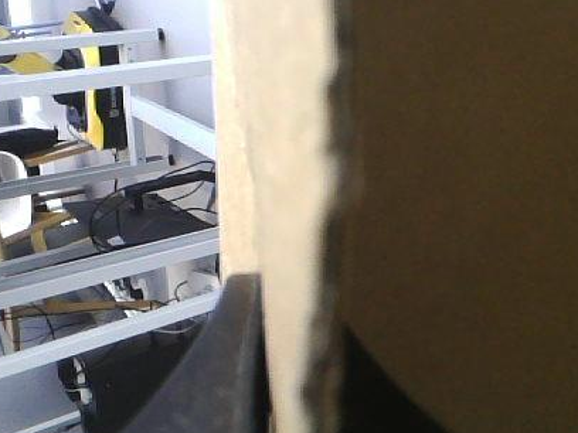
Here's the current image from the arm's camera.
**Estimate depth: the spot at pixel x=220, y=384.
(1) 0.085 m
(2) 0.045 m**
1

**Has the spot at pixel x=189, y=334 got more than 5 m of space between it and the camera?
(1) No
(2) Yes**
1

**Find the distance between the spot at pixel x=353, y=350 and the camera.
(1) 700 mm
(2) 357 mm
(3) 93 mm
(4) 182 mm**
3

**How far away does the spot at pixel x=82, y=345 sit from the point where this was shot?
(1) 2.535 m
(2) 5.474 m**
1

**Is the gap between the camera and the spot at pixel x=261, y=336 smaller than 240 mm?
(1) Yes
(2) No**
1

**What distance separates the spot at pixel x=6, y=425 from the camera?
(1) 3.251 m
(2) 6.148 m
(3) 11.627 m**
1

